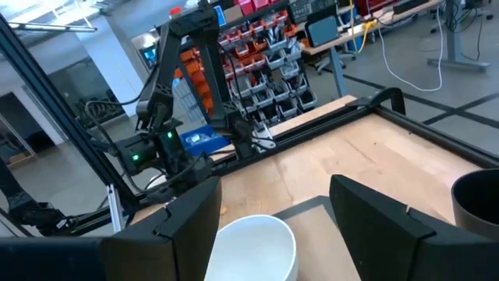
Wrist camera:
What left/right and up/down correction puts the white bowl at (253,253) dead ahead of the jaws?
left 0.6 cm, down 25.7 cm
how far do the fingers have to go forward to get to the white bowl
around 22.4 cm
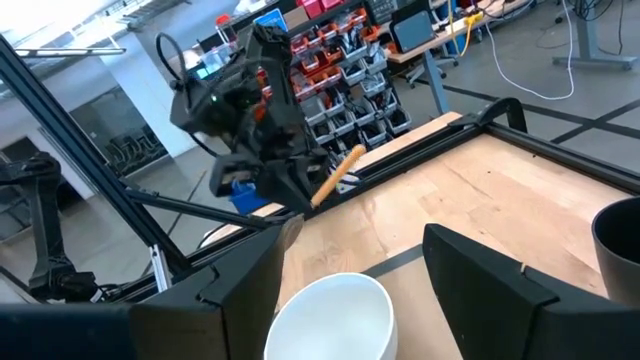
how far do the fingers have to go forward to get to the white bowl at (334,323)
around 22.6 cm
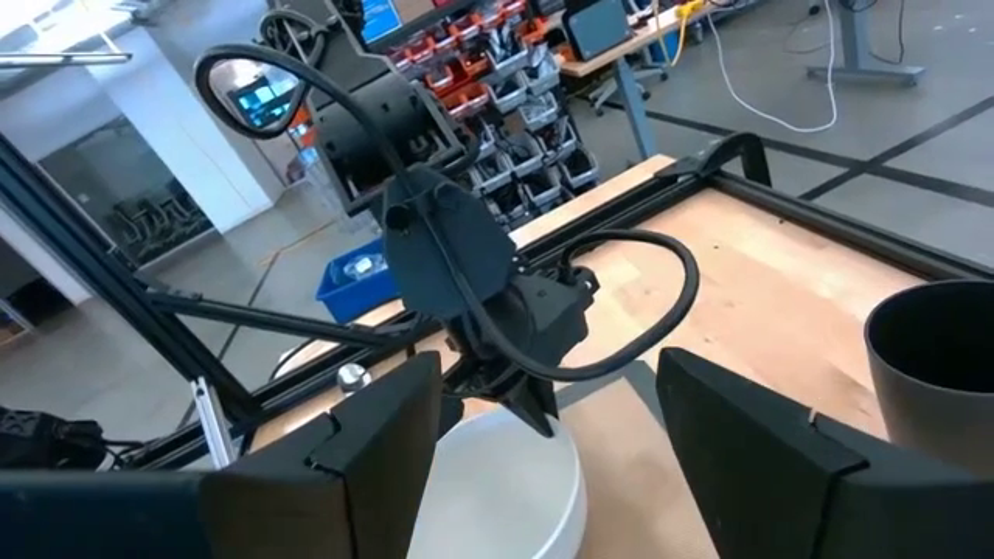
how far do the fingers have to go forward to get to the cup at (929,325)
around 14.1 cm
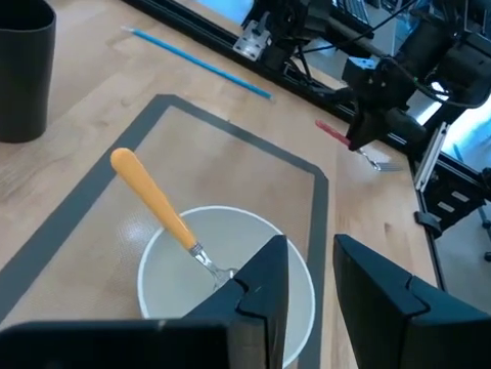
how far do the fingers have to go forward to get to the wooden handle at (126,164)
around 13.7 cm
